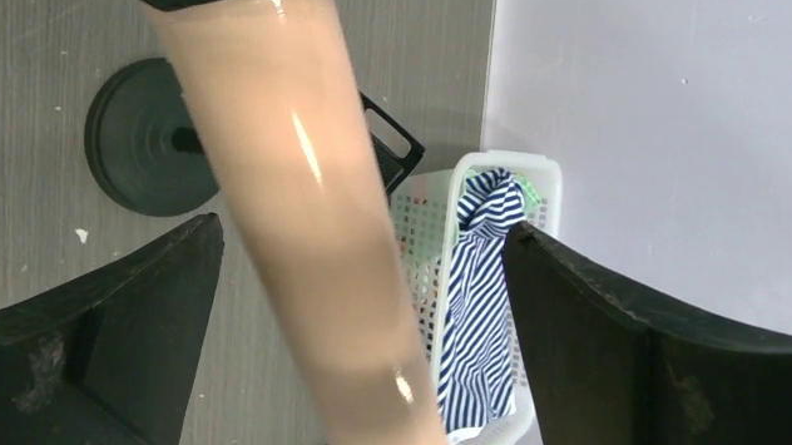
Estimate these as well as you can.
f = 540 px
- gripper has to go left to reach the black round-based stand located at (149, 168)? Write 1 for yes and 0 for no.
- 1
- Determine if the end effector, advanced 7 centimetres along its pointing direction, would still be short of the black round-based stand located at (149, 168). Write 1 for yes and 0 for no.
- 1
